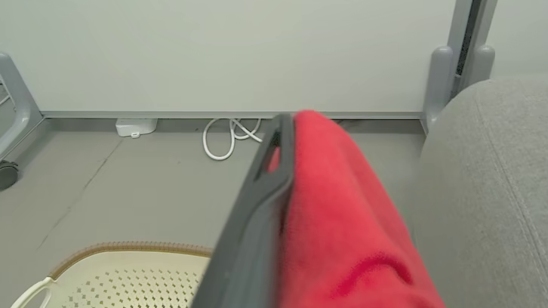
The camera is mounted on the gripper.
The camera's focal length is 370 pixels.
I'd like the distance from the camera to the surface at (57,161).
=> About 91 centimetres.
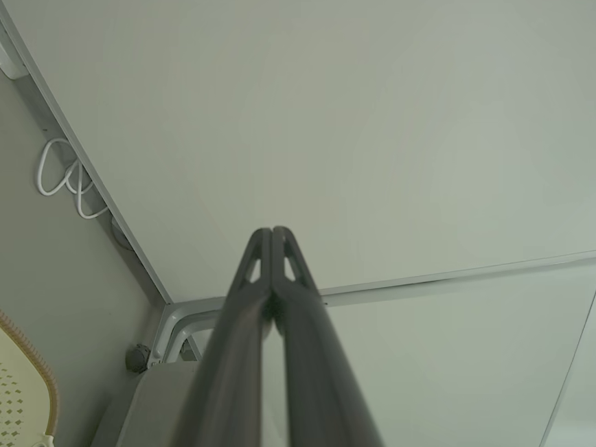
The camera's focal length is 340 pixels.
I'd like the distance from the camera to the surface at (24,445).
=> About 39 centimetres.
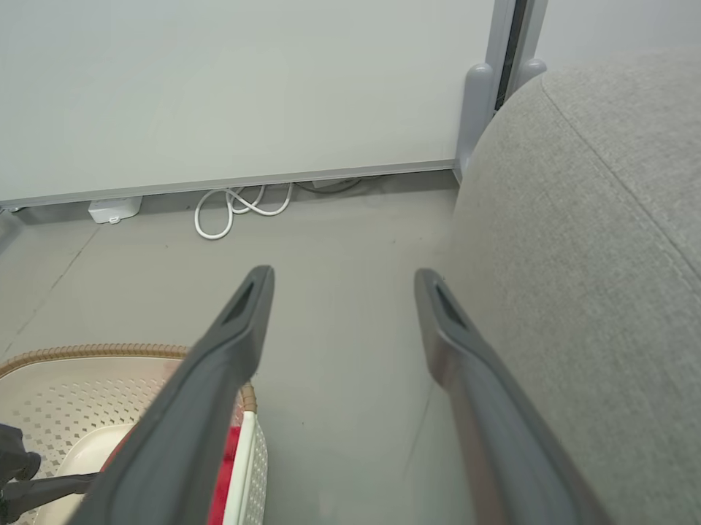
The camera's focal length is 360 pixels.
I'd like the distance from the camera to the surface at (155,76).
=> About 53 centimetres.
